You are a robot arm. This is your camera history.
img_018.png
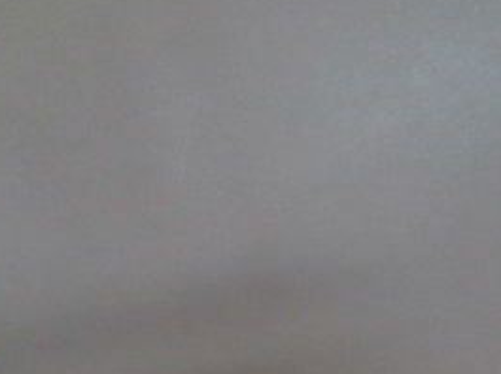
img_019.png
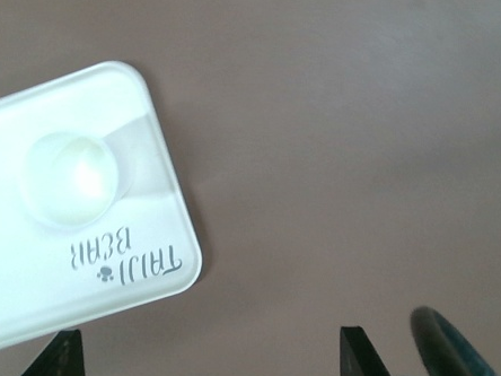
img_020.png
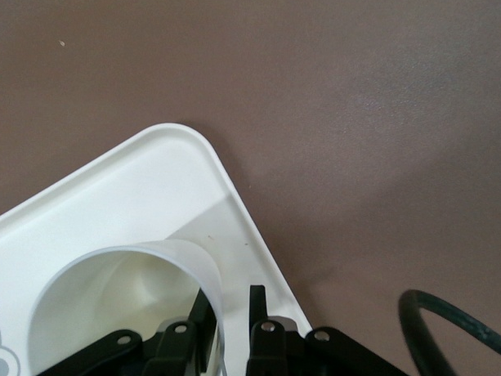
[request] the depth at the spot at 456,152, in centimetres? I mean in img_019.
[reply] 39.4 centimetres
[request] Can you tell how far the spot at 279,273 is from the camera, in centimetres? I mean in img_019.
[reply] 41.1 centimetres
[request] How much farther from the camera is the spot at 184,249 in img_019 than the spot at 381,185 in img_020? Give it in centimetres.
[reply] 21.5 centimetres
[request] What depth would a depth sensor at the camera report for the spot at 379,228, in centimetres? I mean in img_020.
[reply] 19.5 centimetres
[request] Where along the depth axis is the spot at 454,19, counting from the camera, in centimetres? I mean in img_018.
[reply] 50.3 centimetres
